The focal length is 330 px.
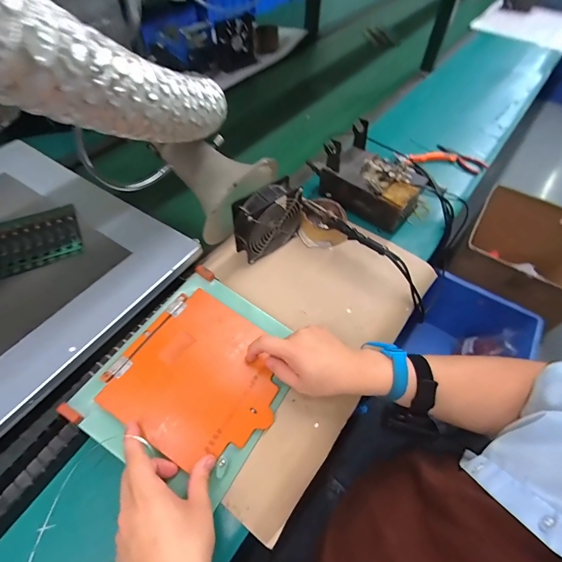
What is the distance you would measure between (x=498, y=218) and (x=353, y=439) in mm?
1249

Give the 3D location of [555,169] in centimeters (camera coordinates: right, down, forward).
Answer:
(174.4, -70.6, 212.1)

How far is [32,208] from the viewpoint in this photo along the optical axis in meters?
0.594

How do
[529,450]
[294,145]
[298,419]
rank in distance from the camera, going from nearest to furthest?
[529,450], [298,419], [294,145]

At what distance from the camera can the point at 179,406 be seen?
0.424 m

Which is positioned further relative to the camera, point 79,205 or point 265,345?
point 79,205

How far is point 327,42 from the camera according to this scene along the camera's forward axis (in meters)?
1.290

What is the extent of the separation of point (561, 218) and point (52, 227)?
155.3cm

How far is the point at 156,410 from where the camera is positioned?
0.415 meters

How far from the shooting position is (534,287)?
107.5cm

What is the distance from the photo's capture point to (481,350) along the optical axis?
1159 millimetres

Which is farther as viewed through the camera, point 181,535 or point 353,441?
point 353,441

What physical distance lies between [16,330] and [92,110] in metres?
0.343

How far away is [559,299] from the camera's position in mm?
1041

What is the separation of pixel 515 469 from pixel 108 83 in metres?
0.457

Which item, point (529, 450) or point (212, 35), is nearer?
point (529, 450)

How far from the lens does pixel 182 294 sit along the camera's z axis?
1.632 ft

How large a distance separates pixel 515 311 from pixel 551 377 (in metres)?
0.875

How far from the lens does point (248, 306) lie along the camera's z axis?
51.5 cm

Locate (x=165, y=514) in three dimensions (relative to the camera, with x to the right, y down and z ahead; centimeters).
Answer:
(-11.0, 22.1, 31.6)

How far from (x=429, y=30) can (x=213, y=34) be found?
0.654 m

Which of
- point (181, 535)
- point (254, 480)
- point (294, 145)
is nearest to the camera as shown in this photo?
point (181, 535)

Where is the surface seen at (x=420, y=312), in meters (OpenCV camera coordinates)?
(0.561, 0.127, 1.345)
